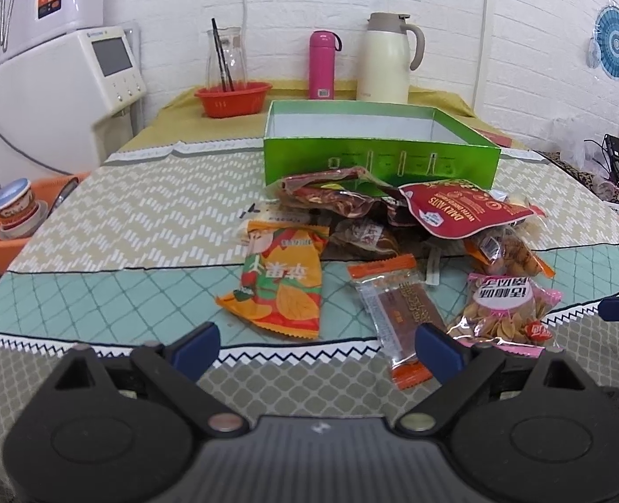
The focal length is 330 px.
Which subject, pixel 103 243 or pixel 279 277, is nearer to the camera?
pixel 279 277

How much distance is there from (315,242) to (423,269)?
9.5 cm

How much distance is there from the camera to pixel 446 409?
6.0 cm

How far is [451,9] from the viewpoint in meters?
0.668

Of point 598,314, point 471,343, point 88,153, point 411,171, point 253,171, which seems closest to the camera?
point 471,343

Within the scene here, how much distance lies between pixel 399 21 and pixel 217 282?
72.9cm

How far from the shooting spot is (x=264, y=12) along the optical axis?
26.42 inches

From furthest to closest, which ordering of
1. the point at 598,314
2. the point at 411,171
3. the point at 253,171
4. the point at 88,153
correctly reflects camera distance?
the point at 88,153, the point at 253,171, the point at 411,171, the point at 598,314

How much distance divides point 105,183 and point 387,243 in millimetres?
407

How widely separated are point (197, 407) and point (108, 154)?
0.823 metres

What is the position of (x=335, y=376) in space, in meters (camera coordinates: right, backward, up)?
(0.015, -0.186, -0.075)

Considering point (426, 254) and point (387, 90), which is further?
point (387, 90)

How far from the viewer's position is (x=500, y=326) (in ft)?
0.555

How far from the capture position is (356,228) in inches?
10.41

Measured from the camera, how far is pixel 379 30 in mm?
638

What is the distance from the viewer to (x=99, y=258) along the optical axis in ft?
0.900

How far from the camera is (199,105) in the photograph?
774 mm

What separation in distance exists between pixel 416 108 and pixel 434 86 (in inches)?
16.83

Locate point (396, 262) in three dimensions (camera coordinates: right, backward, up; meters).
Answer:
(0.065, -0.241, -0.008)

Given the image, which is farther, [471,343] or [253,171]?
[253,171]

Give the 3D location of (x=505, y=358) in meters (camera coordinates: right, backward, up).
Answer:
(0.058, -0.081, -0.032)

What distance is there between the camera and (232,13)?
2.174 ft

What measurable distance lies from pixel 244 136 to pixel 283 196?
30.1cm
